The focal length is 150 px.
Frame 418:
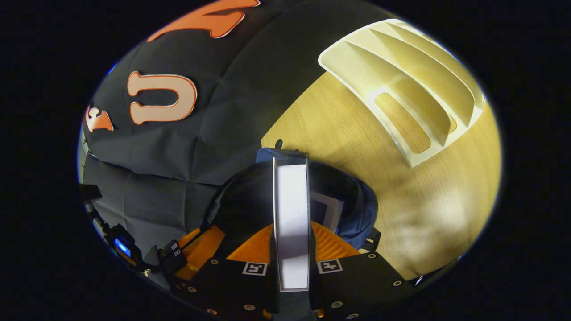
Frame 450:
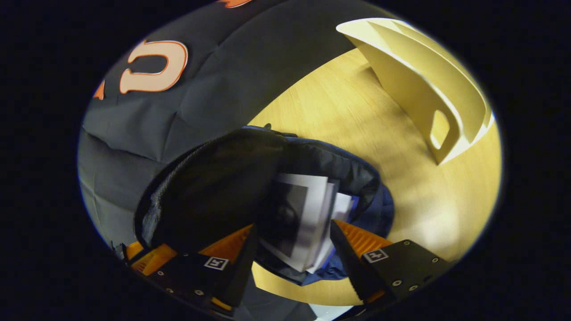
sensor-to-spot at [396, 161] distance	16.2 cm
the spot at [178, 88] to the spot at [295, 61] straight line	36.7 cm
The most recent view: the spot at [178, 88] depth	25.9 cm
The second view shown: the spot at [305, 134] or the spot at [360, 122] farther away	The spot at [305, 134]
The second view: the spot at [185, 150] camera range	43.3 cm
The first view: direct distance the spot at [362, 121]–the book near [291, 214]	28.1 cm
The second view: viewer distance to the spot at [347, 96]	24.9 cm
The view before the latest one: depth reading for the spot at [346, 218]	24.2 cm
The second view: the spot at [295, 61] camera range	33.8 cm
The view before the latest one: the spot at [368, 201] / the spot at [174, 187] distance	75.4 cm
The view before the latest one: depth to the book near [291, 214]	12.3 cm
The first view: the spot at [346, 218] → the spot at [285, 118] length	44.7 cm
